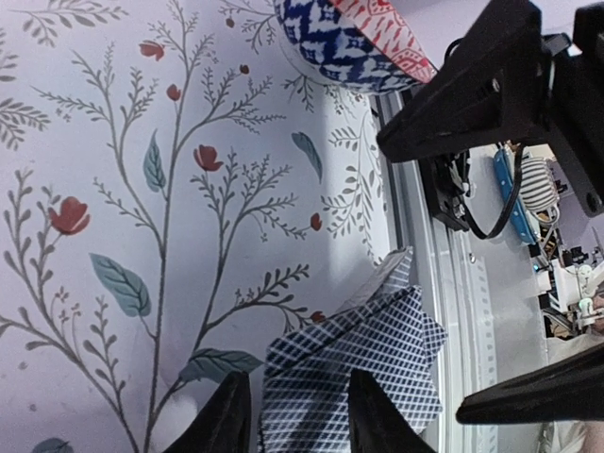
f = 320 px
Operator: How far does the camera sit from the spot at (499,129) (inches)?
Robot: about 4.5 inches
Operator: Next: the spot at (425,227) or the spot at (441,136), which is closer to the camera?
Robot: the spot at (441,136)
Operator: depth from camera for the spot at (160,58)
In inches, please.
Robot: about 4.6 inches
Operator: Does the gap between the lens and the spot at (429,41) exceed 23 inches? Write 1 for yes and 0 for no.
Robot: 0
